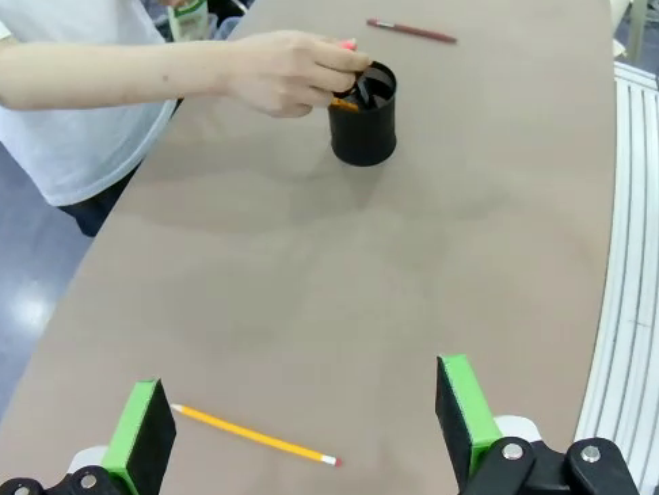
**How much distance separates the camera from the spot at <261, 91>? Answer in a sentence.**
The distance between the lens and the spot at <261, 91> is 455 mm.

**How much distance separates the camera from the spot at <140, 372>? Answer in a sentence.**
The distance between the lens and the spot at <140, 372> is 504 mm.

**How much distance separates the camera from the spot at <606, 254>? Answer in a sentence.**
The distance between the lens and the spot at <606, 254> is 513 mm.

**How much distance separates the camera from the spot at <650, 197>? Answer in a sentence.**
The distance between the lens and the spot at <650, 197> is 683 mm.

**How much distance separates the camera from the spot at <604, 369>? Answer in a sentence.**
The distance between the lens and the spot at <604, 369> is 578 mm.

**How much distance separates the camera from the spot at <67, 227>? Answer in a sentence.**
The distance between the lens and the spot at <67, 227> is 1761 mm.

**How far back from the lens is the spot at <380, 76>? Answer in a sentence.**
The estimated depth of the spot at <380, 76> from the camera is 544 mm.

